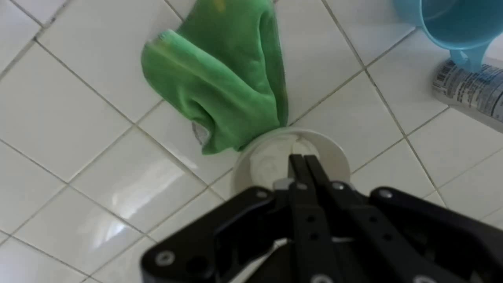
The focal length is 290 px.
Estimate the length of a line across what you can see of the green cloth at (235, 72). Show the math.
Physical size ≈ 13.0 cm
Opposite edges: (150, 85), (282, 65)
Apparent size = √((282 − 150)² + (85 − 65)²) = 134 px
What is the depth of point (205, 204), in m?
0.369
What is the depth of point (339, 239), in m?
0.098
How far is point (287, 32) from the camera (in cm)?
27.9
